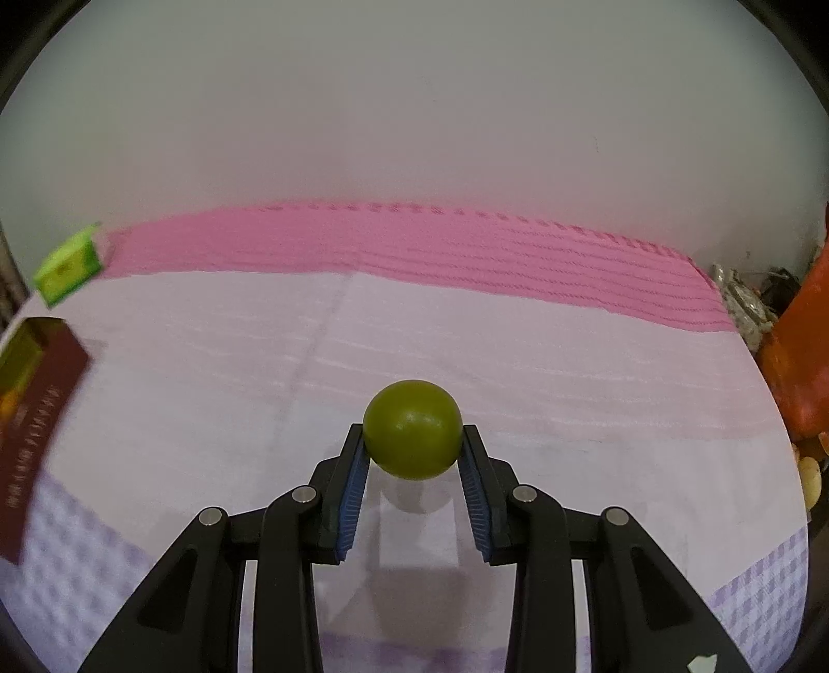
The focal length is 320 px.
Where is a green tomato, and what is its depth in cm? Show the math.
Pixel: (413, 426)
Endpoints: (362, 429), (462, 429)
Size in pixels = 462 - 362 = 100 px
True size ≈ 3.3 cm
Distance from the camera = focal length * true size / size in pixels = 320 * 3.3 / 100 = 10.6 cm
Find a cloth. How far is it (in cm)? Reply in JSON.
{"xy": [623, 389], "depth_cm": 19.2}
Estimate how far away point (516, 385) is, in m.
0.192
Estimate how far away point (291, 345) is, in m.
0.205
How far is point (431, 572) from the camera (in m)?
0.118
